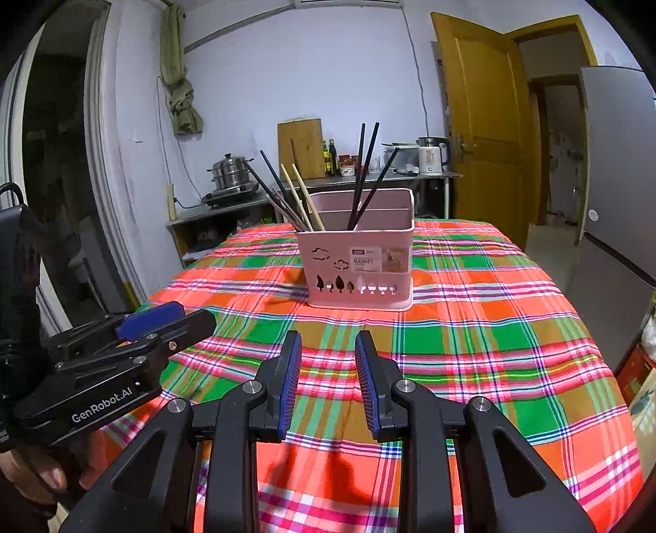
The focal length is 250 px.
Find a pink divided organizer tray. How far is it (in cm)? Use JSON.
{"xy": [363, 267], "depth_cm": 30.7}
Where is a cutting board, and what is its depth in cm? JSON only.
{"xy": [306, 134], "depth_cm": 156.1}
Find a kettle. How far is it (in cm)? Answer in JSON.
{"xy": [433, 149], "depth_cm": 125.7}
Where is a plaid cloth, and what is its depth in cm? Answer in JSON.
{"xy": [488, 326], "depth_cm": 25.5}
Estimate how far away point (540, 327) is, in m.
0.222
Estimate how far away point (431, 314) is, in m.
0.297
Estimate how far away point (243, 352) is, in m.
0.285
